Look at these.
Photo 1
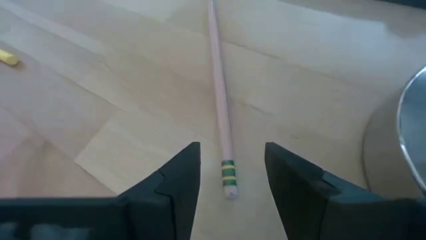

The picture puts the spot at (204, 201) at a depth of 123mm.
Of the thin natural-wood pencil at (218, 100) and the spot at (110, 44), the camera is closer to the thin natural-wood pencil at (218, 100).
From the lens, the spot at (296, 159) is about 86mm away.
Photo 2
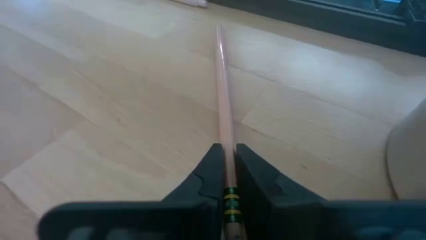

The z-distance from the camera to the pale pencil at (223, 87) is 115mm.
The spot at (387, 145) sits 100mm from the camera.
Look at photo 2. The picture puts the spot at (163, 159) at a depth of 89mm.
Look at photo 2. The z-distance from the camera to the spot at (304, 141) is 98mm.
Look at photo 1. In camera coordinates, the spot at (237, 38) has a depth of 188mm.
